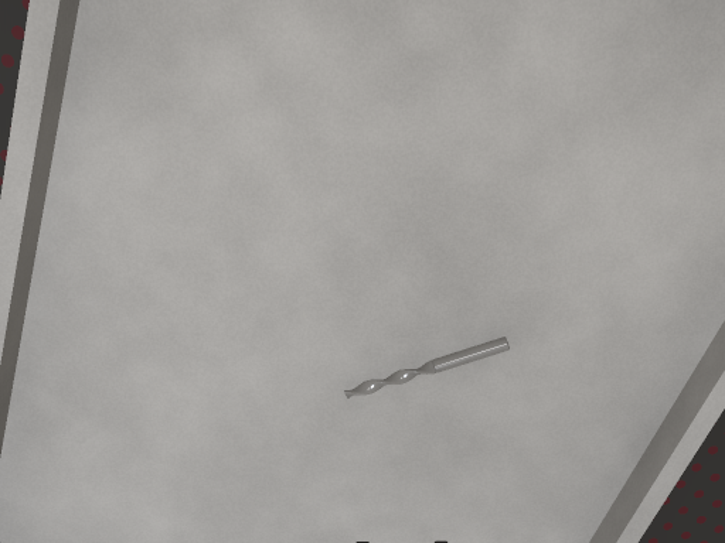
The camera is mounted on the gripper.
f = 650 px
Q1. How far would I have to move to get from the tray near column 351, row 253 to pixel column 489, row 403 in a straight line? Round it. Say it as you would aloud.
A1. Seven centimetres

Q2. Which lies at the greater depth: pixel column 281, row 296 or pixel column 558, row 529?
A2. Pixel column 558, row 529

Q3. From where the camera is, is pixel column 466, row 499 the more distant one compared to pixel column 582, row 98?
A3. Yes

